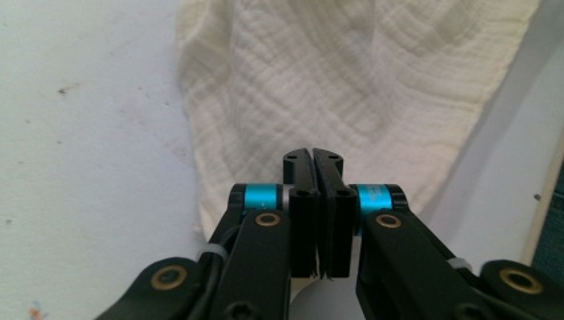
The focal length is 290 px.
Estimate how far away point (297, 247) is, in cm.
7.8
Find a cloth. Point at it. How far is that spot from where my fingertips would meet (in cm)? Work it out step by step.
Where the fingertips would meet: at (306, 179), depth ≈ 11.4 cm
Cloth: at (363, 79), depth ≈ 15.5 cm
Forward = object depth - fingertip depth = 15.5 - 11.4 = 4.1 cm
Right of the fingertips ≈ 3.4 cm
Down from the fingertips ≈ -5.1 cm
Straight-line distance = sqrt(forward^2 + right^2 + down^2) = sqrt(4.1^2 + 3.4^2 + (-5.1)^2) = 7.4 cm
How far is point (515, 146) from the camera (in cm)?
15.1
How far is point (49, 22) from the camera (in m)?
0.234
